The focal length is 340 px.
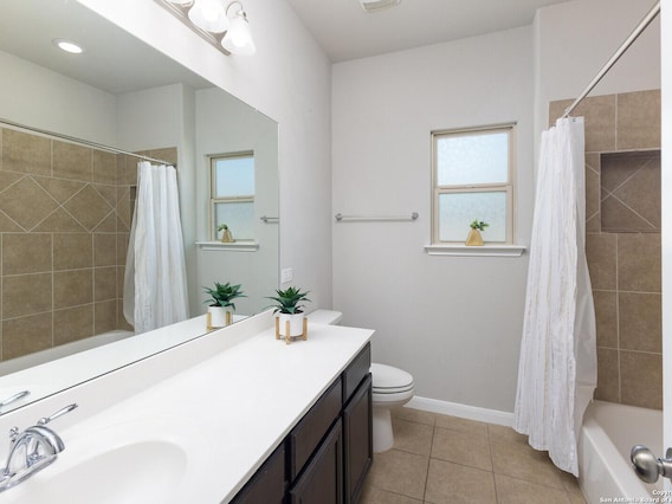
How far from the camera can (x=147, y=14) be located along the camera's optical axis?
1170mm

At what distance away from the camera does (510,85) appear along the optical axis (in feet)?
7.85

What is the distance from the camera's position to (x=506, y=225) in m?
2.50

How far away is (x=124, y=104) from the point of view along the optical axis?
108 centimetres

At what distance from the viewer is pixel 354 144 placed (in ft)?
9.08

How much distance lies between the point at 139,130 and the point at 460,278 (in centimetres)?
219

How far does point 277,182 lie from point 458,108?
149cm

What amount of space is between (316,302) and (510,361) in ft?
4.71

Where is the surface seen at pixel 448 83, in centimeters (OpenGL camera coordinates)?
(82, 123, -252)

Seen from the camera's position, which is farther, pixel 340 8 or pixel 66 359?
pixel 340 8

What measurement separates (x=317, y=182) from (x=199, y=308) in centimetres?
142

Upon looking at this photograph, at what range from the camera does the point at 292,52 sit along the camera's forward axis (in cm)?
217

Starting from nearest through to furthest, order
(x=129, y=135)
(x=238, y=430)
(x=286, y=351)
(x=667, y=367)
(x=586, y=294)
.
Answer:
(x=667, y=367)
(x=238, y=430)
(x=129, y=135)
(x=286, y=351)
(x=586, y=294)

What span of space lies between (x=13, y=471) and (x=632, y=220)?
294 cm

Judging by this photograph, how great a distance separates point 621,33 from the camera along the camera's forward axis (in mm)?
2077

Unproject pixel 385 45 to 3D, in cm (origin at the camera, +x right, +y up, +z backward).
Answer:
(36, 154, -255)

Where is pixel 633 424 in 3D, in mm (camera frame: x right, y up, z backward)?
(1712, -994, -2028)

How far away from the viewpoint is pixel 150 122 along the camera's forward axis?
1178mm

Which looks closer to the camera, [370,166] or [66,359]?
[66,359]

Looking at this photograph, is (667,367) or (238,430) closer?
(667,367)

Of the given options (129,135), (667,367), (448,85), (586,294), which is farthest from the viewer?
(448,85)

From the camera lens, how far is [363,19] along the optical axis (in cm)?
225

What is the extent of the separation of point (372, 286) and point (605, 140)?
5.76 ft
